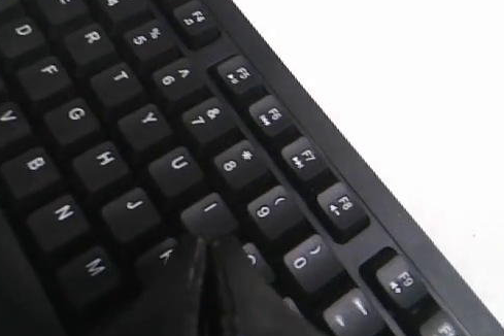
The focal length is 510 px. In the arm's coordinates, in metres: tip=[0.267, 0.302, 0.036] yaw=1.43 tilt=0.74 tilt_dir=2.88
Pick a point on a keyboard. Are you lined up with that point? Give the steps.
Keyboard: at (81, 107)
Where the gripper would land if lowered straight down: (191, 308)
Gap right in the picture ≈ -0.037 m
Gap up in the picture ≈ 0.062 m
Picture right, in the arm's axes = (cos(yaw), sin(yaw)) = (cos(1.43), sin(1.43)) = (0.140, 0.990)
Picture up, in the arm's axes = (-sin(yaw), cos(yaw)) = (-0.990, 0.140)
Move = gap right × picture right + gap up × picture up = -0.037 × (0.140, 0.990) + 0.062 × (-0.990, 0.140) = (-0.067, -0.028) m
Target = tip + move = (0.267, 0.302) + (-0.067, -0.028) = (0.200, 0.274) m
Distance to move = √((-0.067)² + (-0.028)²) = 0.073 m
Lined up (within 0.02 m)? 0.073 ≥ 0.02, so no
